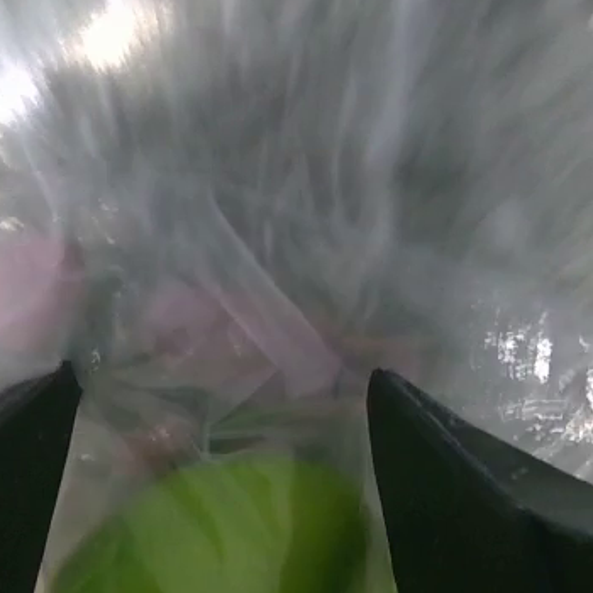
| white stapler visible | No |
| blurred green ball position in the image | (216,587) |
